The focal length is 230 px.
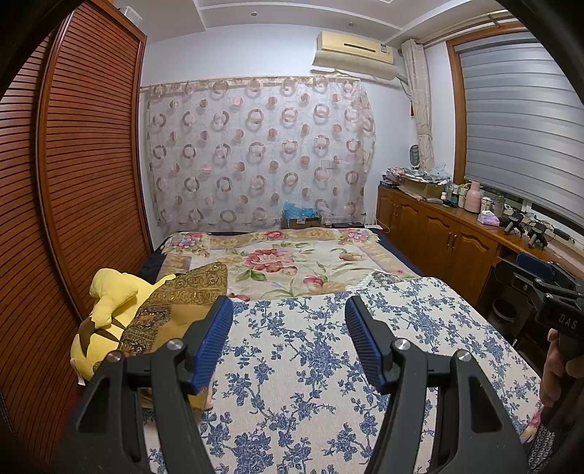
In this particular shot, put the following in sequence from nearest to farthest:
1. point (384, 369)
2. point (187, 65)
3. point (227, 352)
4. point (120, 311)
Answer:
point (384, 369)
point (227, 352)
point (120, 311)
point (187, 65)

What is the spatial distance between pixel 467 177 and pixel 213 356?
2.238m

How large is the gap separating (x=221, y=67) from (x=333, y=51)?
1053 mm

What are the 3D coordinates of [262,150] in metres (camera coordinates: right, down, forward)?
(-0.255, -0.858, 1.959)

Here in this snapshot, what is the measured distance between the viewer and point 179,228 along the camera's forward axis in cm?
208.3

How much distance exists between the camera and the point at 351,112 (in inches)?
74.74

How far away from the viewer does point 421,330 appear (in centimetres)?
36.3

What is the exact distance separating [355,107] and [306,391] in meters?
2.331

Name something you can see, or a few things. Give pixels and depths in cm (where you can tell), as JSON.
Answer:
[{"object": "blue-flowered cloth", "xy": [314, 361], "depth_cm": 32.6}, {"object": "yellow plush toy", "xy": [106, 306], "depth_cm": 42.4}, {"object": "red-flowered blanket", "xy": [277, 259], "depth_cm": 123.7}, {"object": "gold patterned pillow", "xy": [175, 303], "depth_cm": 35.9}, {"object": "slatted wardrobe", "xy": [73, 182]}]

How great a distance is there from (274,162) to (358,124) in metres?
0.940

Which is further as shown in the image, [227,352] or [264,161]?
[264,161]

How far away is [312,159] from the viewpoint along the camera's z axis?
6.754 ft

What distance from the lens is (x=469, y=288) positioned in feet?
3.679

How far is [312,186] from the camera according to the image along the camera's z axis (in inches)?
84.97

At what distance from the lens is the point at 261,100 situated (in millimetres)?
1763

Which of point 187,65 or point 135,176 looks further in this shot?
point 187,65

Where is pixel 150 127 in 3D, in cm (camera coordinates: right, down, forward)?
(-132.5, -110.6, 164.0)

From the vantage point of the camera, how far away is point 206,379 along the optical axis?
0.237 ft
